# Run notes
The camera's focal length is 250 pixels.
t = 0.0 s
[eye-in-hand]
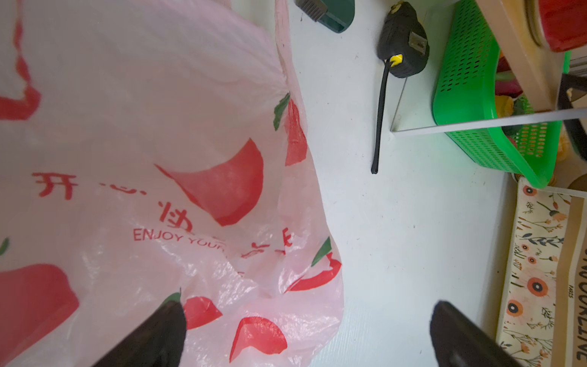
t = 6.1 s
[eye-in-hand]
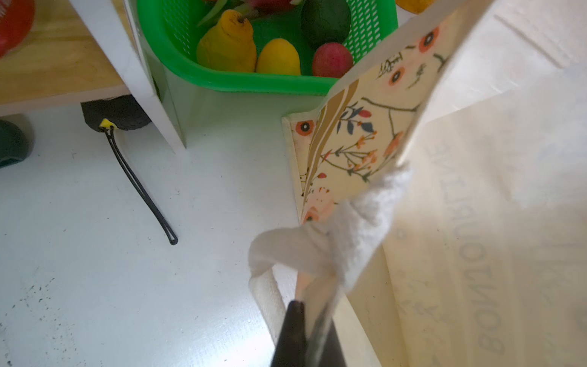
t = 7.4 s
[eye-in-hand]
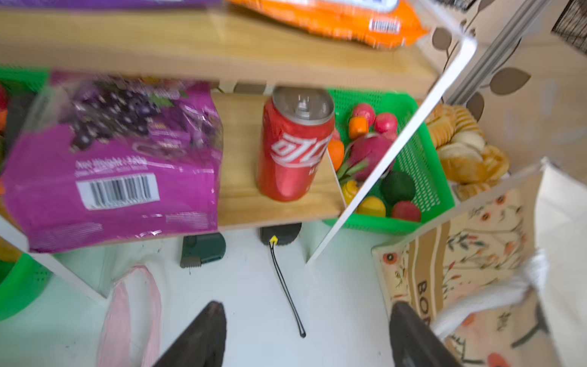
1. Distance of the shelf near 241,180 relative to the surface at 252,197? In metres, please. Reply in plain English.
0.025 meters
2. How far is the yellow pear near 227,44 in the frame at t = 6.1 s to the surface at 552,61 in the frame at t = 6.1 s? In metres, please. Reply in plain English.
Best guess: 0.253 meters.
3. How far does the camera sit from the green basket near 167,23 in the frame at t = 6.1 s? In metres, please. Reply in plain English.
0.241 meters, roughly.
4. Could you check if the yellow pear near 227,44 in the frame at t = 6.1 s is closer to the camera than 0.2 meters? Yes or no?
No.
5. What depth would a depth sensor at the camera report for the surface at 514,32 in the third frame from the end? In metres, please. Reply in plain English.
That's 0.176 meters.
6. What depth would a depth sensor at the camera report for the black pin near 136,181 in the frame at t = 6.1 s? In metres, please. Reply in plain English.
About 0.285 meters.
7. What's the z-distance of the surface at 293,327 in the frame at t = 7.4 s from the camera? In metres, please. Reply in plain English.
The surface at 293,327 in the frame at t = 7.4 s sits about 0.372 meters away.
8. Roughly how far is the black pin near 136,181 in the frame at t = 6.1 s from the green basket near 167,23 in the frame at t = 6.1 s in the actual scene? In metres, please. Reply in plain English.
Somewhere around 0.154 meters.
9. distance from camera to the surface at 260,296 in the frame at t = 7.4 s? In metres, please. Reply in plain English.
The surface at 260,296 in the frame at t = 7.4 s sits about 0.386 meters away.
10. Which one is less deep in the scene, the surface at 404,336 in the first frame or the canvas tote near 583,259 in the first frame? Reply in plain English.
The surface at 404,336 in the first frame.
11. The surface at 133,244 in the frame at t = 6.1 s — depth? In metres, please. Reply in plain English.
Close to 0.286 meters.
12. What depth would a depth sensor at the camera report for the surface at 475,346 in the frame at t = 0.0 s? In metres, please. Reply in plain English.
About 0.070 meters from the camera.
